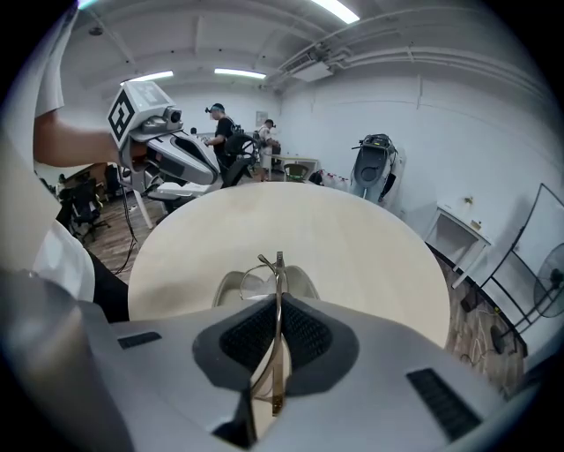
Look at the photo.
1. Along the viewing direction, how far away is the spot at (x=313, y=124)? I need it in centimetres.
283.3 centimetres.
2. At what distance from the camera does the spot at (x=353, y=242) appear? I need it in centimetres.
35.1 centimetres.
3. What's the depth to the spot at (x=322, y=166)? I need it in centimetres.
298.7 centimetres.
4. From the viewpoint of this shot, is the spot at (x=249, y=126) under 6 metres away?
Yes.
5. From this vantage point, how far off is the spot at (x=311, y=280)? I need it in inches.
9.8 inches.
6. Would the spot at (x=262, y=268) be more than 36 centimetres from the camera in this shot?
No.
